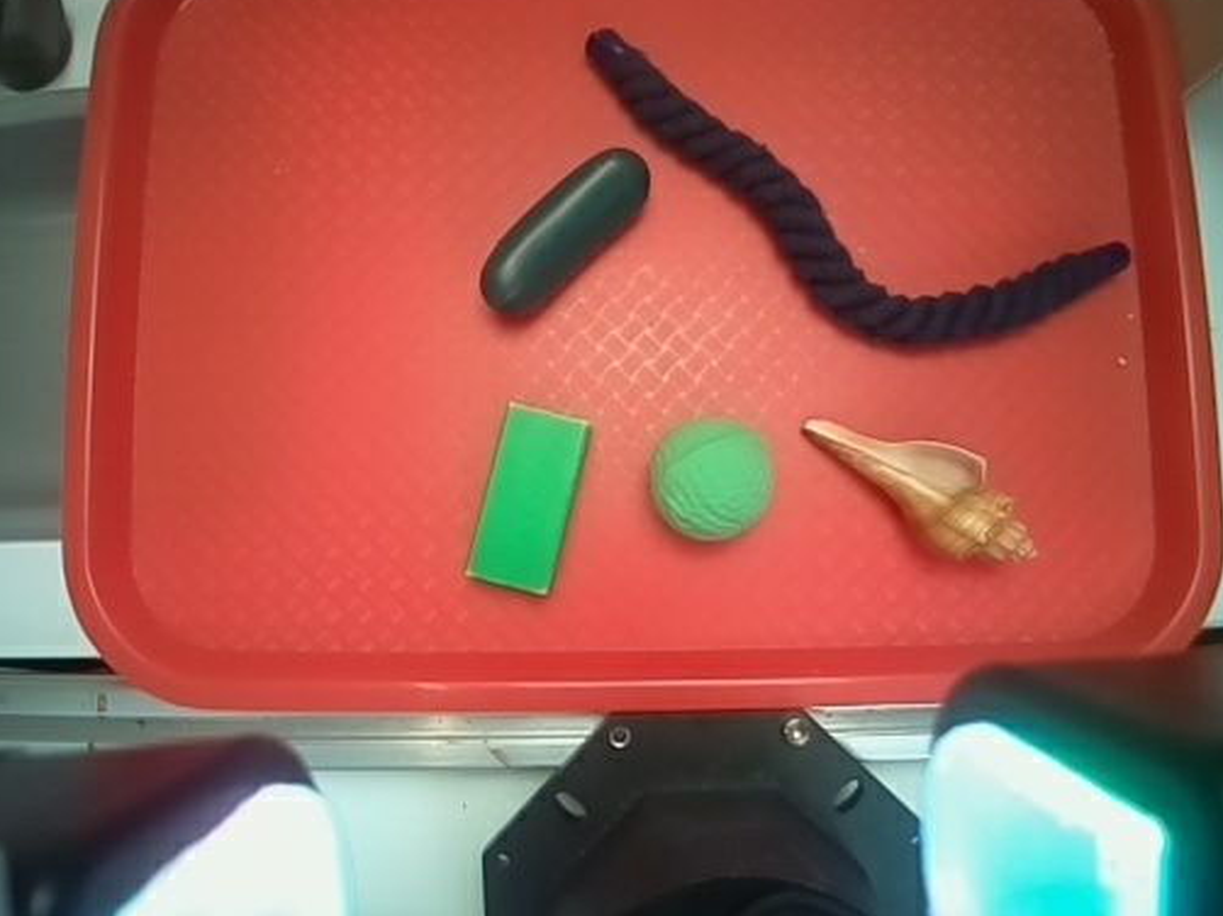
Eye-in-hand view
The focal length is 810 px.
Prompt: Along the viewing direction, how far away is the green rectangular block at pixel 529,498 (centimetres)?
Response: approximately 27.7 cm

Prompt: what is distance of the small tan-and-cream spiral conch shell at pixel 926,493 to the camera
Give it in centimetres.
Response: approximately 27.1 cm

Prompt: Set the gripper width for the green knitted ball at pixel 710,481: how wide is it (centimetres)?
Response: approximately 3.9 cm

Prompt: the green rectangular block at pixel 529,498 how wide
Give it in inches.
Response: approximately 1.2 in

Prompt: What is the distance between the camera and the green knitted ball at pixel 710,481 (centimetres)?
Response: approximately 25.4 cm

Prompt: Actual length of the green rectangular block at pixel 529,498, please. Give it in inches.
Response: approximately 2.4 in

